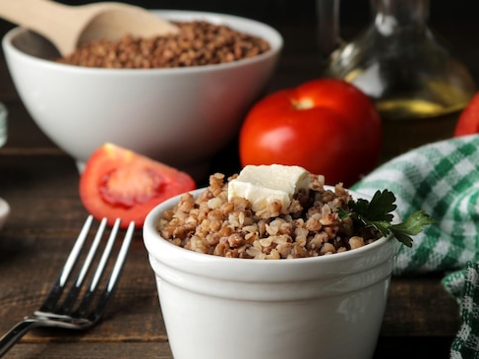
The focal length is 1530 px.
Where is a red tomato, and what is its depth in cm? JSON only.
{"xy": [315, 131], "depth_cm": 79.7}
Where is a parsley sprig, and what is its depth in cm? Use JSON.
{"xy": [386, 216], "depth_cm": 62.7}
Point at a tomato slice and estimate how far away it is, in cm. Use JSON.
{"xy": [128, 184], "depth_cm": 80.6}
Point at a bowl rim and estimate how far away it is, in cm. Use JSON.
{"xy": [156, 72], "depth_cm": 81.5}
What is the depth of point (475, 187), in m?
0.76
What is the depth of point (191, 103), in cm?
82.9
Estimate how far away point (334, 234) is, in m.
0.62
